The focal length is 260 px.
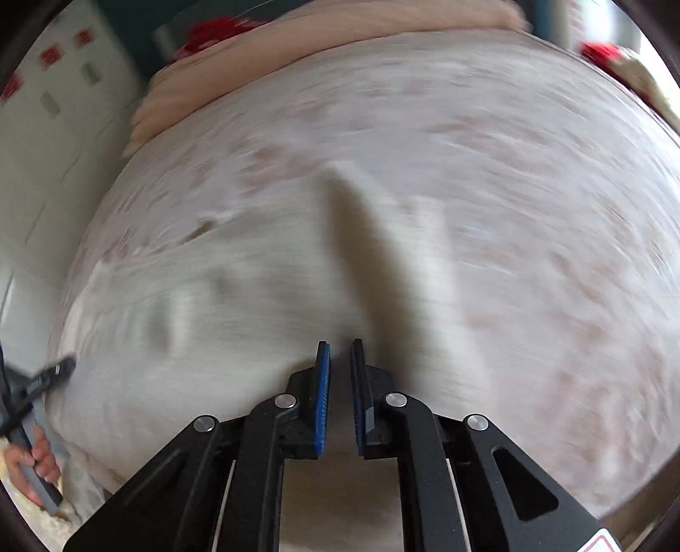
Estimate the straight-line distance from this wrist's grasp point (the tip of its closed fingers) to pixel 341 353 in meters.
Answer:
0.020

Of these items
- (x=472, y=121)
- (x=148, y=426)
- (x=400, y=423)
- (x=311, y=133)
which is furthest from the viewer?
(x=311, y=133)

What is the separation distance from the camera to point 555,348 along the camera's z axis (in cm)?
12.2

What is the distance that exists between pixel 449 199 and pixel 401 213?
4.8 cm

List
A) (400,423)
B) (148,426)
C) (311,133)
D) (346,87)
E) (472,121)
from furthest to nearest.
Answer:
(346,87) > (311,133) > (472,121) > (148,426) > (400,423)

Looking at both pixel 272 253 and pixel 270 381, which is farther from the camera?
pixel 272 253

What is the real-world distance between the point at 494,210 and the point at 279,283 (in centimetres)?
18.1

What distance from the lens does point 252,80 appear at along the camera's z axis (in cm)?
63.2

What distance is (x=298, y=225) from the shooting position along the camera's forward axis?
0.214 m

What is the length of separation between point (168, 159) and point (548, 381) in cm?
73.9

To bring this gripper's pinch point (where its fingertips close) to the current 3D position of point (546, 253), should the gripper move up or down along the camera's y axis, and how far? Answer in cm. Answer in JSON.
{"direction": "up", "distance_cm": 5.9}

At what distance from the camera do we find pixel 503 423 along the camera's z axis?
11.3cm

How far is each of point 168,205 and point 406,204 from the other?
365 mm

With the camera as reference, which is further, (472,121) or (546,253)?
(472,121)

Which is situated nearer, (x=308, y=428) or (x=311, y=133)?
(x=308, y=428)

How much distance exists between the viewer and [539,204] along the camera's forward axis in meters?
0.174

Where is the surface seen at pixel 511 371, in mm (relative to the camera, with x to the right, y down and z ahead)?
(102, 53, 126)

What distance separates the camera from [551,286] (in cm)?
14.1

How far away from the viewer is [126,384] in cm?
16.2

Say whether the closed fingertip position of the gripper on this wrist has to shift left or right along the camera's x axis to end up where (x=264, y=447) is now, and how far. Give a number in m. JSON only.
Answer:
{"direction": "left", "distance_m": 0.022}

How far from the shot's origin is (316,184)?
0.234 metres

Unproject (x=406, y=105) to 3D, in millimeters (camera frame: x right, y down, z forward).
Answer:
(92, -248, 296)

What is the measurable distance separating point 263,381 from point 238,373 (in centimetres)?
2.1

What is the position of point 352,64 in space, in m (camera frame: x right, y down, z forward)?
(0.028, -0.519, 0.459)

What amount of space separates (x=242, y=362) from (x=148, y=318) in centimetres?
12.0

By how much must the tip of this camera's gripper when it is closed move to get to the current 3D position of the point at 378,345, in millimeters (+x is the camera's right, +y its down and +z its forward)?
(20, -2, 16)

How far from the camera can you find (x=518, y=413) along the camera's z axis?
0.113 meters
